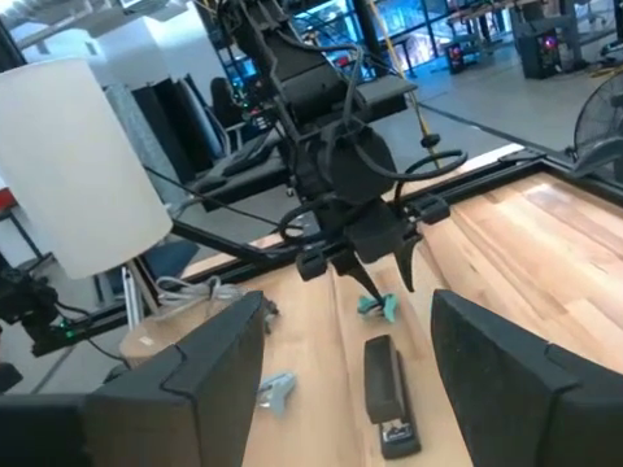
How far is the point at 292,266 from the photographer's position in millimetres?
759

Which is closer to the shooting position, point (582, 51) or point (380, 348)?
point (380, 348)

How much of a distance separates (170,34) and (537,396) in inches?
235.59

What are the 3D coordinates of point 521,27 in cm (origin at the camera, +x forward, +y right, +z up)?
(460.7, 230.1, 226.0)

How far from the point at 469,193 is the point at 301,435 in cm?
50.3

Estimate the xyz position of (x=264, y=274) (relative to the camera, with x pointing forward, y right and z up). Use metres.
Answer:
(0.770, -0.086, -0.074)

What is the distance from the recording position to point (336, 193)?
38.1 centimetres

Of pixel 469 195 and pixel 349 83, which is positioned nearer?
pixel 349 83

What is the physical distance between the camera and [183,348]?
0.237 ft

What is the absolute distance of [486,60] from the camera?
5.598m

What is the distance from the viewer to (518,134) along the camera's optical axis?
3.357 meters

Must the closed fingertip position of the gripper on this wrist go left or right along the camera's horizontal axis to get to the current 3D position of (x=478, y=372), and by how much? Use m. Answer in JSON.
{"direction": "right", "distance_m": 0.022}

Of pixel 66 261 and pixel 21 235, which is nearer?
pixel 66 261

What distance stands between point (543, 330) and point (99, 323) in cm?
77.0

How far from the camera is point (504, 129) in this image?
358.4cm

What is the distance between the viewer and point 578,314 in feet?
1.338

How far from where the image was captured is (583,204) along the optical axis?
22.68 inches

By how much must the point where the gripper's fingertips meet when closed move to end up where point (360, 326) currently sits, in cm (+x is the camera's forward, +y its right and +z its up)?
(41.6, 5.0, -9.6)

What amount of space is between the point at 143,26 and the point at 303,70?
5.610 meters

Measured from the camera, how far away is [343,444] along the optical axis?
37.7cm

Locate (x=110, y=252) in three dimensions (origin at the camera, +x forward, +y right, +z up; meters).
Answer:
(0.532, -0.254, -0.024)

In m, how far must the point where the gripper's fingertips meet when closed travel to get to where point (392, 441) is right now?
0.285

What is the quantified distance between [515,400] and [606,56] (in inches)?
200.80

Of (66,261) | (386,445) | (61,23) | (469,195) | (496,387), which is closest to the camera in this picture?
(496,387)

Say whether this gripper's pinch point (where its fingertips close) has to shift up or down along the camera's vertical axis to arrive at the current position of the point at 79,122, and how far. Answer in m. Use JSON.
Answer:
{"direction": "up", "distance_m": 0.151}

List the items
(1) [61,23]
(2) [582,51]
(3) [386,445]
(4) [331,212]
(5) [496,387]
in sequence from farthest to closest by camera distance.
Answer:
(1) [61,23], (2) [582,51], (4) [331,212], (3) [386,445], (5) [496,387]

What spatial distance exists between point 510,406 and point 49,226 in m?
0.572
